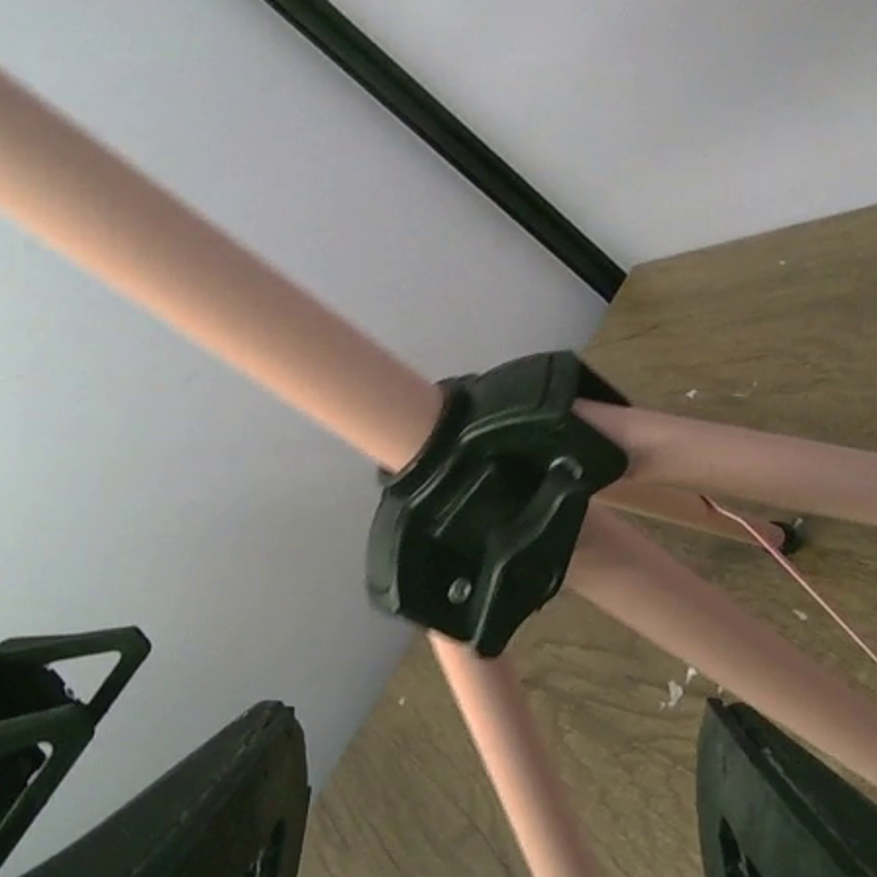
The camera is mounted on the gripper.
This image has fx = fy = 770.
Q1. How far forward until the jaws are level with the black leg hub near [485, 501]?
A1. Close to 51 mm.

